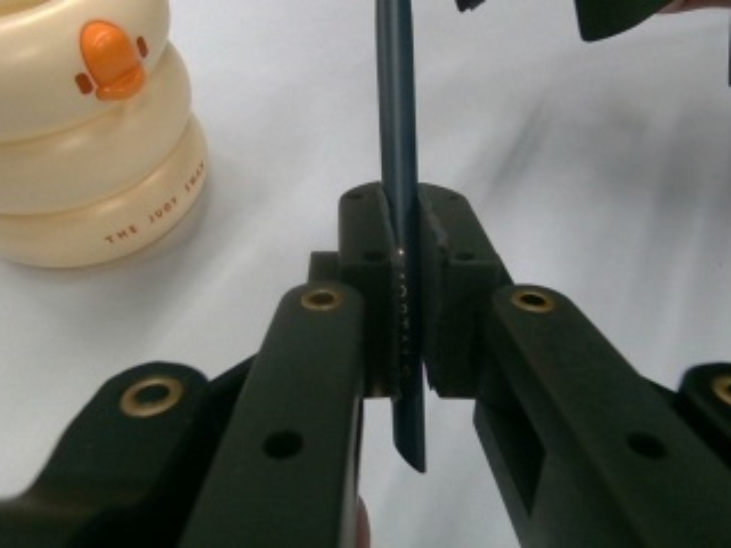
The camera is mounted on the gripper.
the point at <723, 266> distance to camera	22.2 centimeters
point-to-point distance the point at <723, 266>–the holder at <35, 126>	27.4 centimeters
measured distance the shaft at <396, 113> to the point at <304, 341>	4.9 centimeters
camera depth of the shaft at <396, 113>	9.1 centimeters
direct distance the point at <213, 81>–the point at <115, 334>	16.4 centimeters
